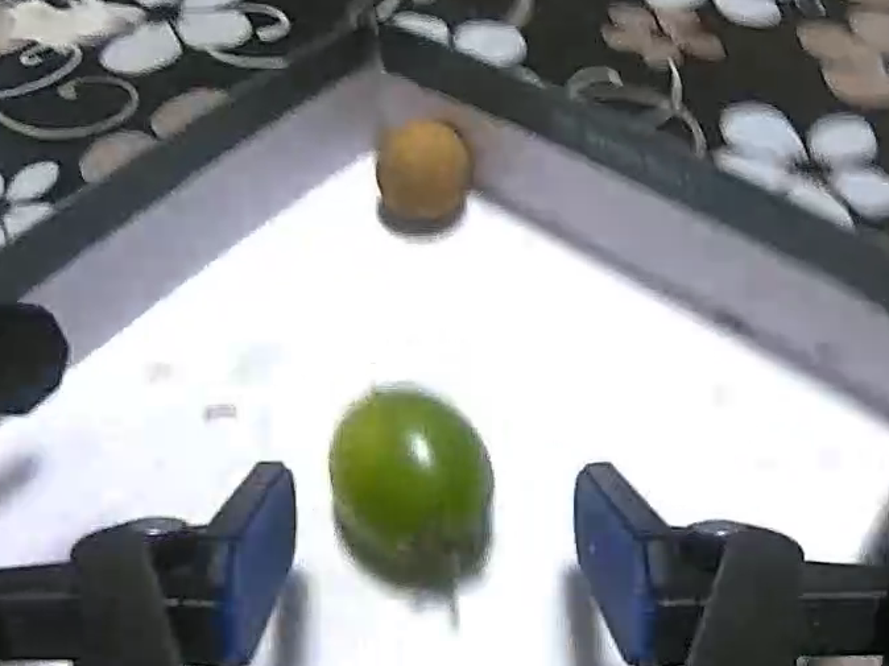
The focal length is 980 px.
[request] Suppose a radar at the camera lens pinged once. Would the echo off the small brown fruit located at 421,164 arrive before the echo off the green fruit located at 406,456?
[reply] no
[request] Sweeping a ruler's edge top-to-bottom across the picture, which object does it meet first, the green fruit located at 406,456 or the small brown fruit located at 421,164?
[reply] the small brown fruit
